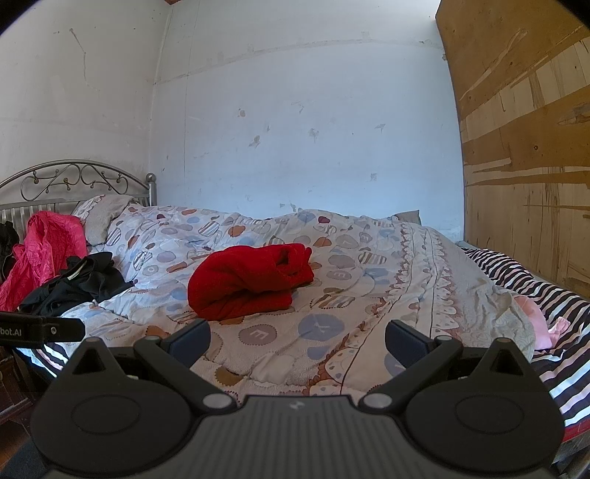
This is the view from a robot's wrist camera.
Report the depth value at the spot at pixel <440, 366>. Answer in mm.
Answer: Looks like 65 millimetres.
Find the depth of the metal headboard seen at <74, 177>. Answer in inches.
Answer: Roughly 47.5 inches.
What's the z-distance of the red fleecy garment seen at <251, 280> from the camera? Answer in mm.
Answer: The camera is 419 millimetres from the red fleecy garment seen at <251, 280>.
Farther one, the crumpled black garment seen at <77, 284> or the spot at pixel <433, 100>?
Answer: I think the spot at pixel <433, 100>.
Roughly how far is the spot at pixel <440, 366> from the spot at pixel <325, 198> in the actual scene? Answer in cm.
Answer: That's roughly 168.9 centimetres.
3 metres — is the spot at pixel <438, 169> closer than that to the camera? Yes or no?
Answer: yes
